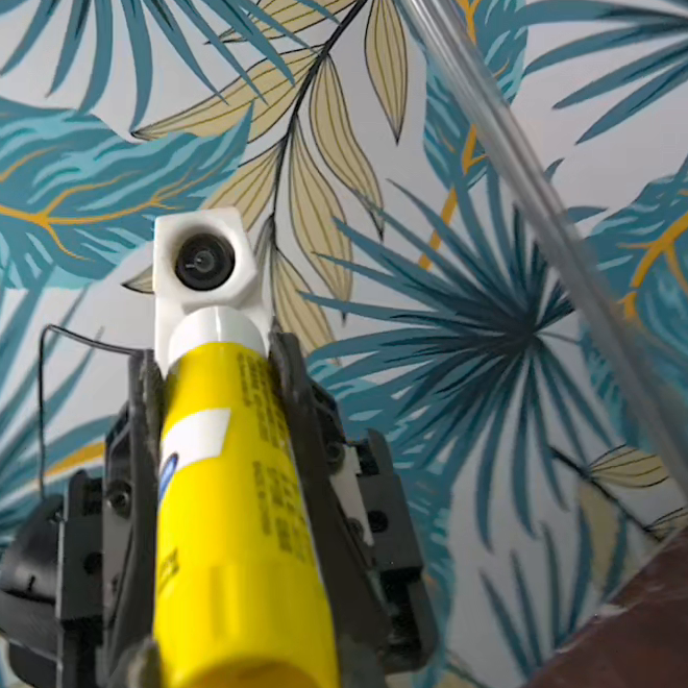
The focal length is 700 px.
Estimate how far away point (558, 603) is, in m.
0.84
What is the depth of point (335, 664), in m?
0.09
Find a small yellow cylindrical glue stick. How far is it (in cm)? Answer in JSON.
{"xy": [242, 606], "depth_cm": 8.8}
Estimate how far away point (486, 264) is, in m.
0.85
